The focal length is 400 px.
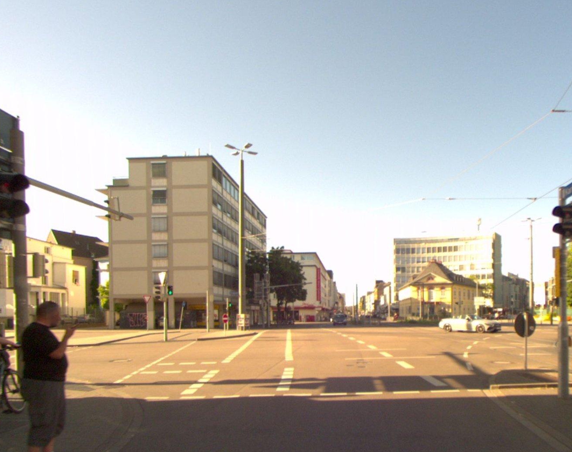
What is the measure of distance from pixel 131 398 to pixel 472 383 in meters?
7.50

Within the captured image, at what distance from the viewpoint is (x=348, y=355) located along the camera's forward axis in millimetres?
14085

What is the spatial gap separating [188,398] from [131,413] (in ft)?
4.00

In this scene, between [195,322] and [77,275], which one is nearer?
[195,322]

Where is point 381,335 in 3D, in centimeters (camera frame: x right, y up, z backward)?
(602, -672, -2376)

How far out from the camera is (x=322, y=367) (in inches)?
454

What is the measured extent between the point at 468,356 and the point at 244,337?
15281 millimetres

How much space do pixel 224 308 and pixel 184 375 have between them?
126 ft

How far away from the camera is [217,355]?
15758mm

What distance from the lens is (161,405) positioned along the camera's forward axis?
25.2 ft

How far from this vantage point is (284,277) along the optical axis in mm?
56102

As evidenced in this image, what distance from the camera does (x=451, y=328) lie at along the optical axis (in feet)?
92.9

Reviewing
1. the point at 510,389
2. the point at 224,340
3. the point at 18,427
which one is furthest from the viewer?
the point at 224,340

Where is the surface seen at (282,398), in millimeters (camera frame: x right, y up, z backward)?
(-95, -3411, -7547)

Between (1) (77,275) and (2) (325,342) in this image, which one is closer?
(2) (325,342)

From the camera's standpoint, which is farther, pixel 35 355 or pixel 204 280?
pixel 204 280

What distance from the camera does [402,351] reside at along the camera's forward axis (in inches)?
577

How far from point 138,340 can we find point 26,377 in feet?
72.2

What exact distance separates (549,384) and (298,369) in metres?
6.77

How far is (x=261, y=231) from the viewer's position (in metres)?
71.1

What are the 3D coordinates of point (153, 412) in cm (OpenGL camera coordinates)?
(-240, -335, -702)

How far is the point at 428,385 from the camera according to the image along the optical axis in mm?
7954

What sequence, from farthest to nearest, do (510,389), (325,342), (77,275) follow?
(77,275) → (325,342) → (510,389)
